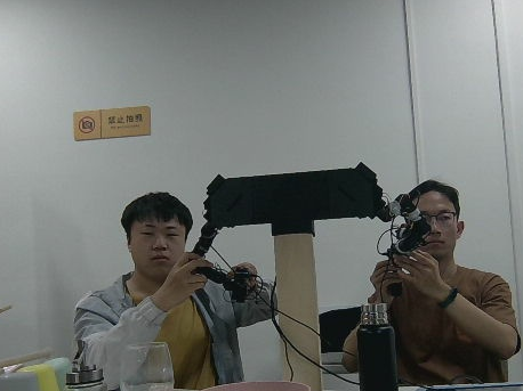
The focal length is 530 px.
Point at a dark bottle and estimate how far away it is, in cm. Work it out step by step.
Position in the image: (376, 334)
Edges: (359, 359), (395, 357)
Apparent size = √((395 - 359)² + (359 - 357)²) = 36 px
Actual size ≈ 6.6 cm
Distance = focal length × actual size / apparent size = 530 × 6.6 / 36 = 97.2 cm
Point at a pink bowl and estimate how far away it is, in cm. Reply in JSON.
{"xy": [268, 390], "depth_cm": 95.4}
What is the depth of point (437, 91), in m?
2.569
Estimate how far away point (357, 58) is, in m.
2.619
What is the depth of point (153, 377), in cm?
75.7
